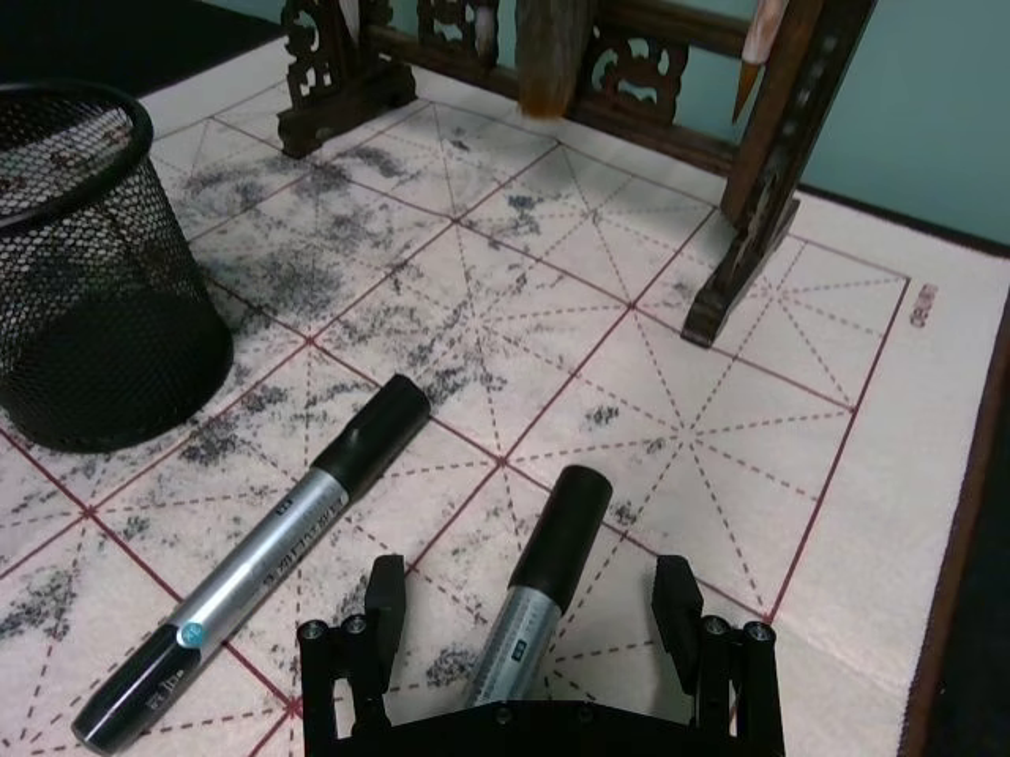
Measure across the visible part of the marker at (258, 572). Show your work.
True size: about 1.7 cm
Edge pixels: (233, 549), (274, 587)
Size in pixels = sqrt((274 - 233)^2 + (587 - 549)^2) = 56 px
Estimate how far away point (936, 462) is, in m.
0.227
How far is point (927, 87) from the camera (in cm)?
30.9
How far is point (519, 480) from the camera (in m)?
0.222
